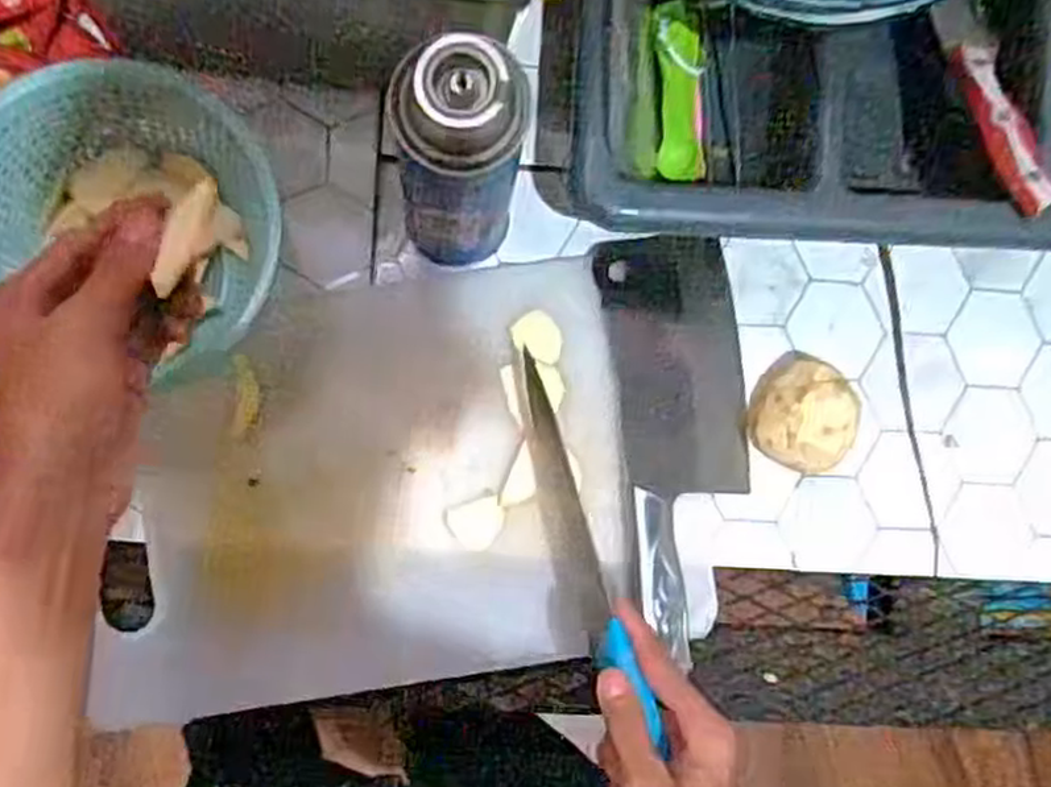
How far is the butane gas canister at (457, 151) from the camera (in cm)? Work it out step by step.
Edges: (457, 33), (457, 268)
Real span: about 12.6 cm
Apparent span = 268 - 33 = 235 px
Focal length: about 900 px
Distance from the camera = focal length * real span / apparent span = 900 * 12.6 / 235 = 48.3 cm
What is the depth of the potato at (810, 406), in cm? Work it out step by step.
Edges: (803, 352), (803, 476)
Real span: about 7.6 cm
Apparent span = 476 - 352 = 124 px
Distance from the camera = focal length * real span / apparent span = 900 * 7.6 / 124 = 55.2 cm
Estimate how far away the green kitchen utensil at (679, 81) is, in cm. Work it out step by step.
Edges: (679, 1), (679, 183)
Real span: about 11.0 cm
Apparent span = 183 - 1 = 182 px
Distance from the camera = focal length * real span / apparent span = 900 * 11.0 / 182 = 54.4 cm
